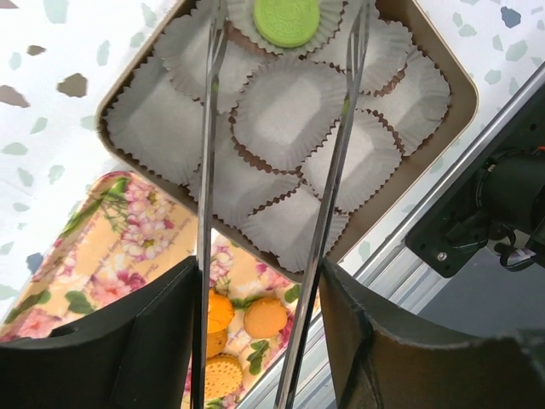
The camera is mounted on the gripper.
Describe the white paper cup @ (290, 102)'s position with the gripper's fingertips as the reference point: three values x, y, z in mm, camera axes x right, y down, z forward.
=> (18, -101, 97)
position of the orange cookie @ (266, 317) wrt camera, x right, y down, z forward, units mm?
=> (-11, 98, 294)
